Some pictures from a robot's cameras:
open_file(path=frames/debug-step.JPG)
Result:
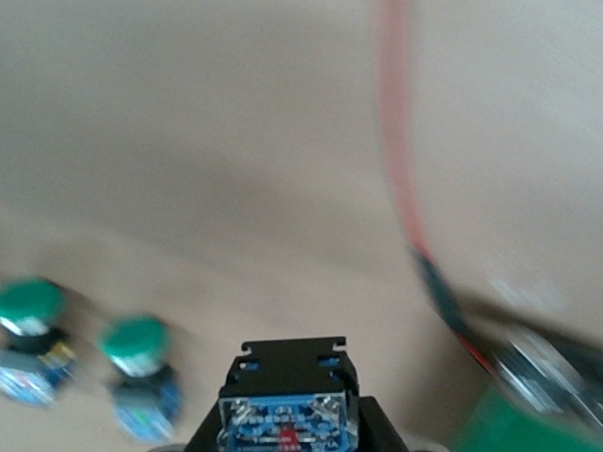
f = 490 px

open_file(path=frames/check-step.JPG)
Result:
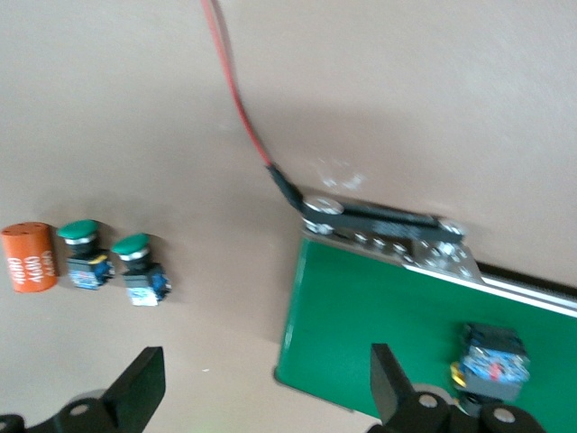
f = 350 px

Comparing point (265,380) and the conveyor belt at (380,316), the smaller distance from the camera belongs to the conveyor belt at (380,316).
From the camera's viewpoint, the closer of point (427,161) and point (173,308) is point (427,161).
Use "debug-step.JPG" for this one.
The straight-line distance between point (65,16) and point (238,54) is 3.6 inches.
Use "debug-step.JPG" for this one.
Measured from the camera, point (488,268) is 10.8 inches away.
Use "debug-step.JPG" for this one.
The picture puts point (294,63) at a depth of 9.9 inches.
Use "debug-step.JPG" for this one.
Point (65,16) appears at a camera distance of 10.2 inches.
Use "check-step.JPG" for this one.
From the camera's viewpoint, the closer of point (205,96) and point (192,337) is point (205,96).
